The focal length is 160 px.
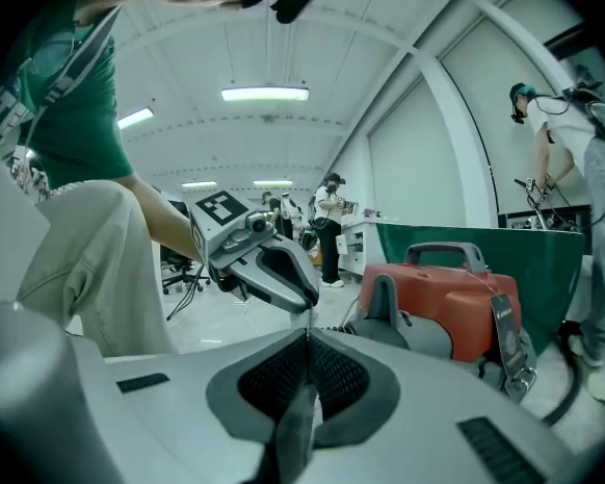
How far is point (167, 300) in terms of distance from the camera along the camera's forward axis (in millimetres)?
1163

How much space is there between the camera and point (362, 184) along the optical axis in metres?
2.539

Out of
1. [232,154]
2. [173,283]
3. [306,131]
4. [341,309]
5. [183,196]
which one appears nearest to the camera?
[341,309]

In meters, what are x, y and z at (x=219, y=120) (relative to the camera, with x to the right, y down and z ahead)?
(-1.569, -2.312, 2.400)

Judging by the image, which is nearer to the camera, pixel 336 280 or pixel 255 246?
pixel 255 246

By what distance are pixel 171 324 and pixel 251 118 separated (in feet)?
10.804

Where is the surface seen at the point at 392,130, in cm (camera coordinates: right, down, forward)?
(130.2, -166.9, 186.8)

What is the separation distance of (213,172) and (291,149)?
8.250 ft

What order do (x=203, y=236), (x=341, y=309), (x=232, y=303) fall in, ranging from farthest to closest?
(x=232, y=303) > (x=341, y=309) > (x=203, y=236)

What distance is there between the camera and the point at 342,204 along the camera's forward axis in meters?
1.786

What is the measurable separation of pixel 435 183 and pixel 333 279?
1.589 meters

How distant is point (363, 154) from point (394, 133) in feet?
2.257

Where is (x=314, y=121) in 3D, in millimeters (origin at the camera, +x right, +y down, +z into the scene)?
(207, -2312, 2614)

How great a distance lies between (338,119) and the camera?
252.9cm

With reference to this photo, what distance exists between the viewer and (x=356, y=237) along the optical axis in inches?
74.11

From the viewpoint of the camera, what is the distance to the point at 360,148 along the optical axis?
2.536m

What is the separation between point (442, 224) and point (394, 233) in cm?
96.0

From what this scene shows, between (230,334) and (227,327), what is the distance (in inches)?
3.91

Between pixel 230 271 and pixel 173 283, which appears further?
pixel 173 283

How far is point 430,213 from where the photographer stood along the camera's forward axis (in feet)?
4.541

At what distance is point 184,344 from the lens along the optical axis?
586 mm

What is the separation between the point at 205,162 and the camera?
12.399ft

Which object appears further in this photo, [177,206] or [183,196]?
[183,196]
